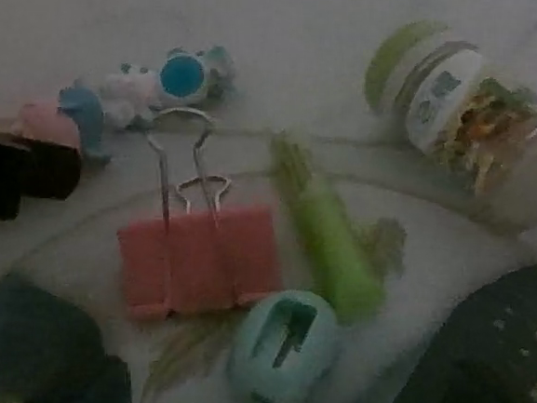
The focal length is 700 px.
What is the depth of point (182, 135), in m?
0.285
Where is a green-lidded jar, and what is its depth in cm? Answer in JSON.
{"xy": [467, 123], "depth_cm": 22.5}
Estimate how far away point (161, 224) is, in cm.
21.8
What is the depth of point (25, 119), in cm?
25.5
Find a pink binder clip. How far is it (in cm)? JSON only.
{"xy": [197, 262], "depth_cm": 21.8}
